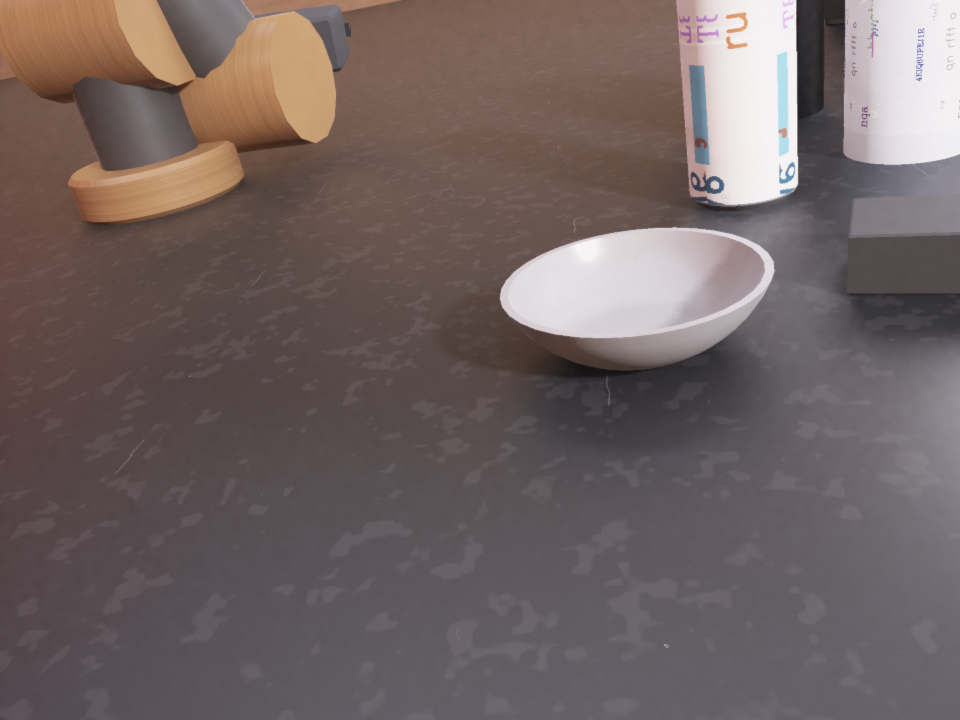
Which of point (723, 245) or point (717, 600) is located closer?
point (717, 600)

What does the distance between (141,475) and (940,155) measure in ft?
1.33

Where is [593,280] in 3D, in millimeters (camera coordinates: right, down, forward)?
(46, -32, 340)

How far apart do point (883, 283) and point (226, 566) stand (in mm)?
248

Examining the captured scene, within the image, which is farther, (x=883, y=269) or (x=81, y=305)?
(x=81, y=305)

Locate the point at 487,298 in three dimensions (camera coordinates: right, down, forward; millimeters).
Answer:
(3, -28, 376)

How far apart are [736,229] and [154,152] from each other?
0.45 metres

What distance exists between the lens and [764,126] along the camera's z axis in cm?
39.2

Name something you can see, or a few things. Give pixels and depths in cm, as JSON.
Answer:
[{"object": "bowl", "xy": [638, 295], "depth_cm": 33.6}]

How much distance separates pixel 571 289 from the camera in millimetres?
336

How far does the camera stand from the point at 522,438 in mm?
269

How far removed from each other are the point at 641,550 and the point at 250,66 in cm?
53.7

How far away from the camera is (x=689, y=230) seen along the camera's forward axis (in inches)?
13.05

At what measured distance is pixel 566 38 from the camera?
1.11 metres

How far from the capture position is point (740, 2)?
0.37 m

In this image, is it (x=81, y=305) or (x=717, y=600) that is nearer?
(x=717, y=600)

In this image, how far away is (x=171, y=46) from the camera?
61.6 cm

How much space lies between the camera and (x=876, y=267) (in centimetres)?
30.6
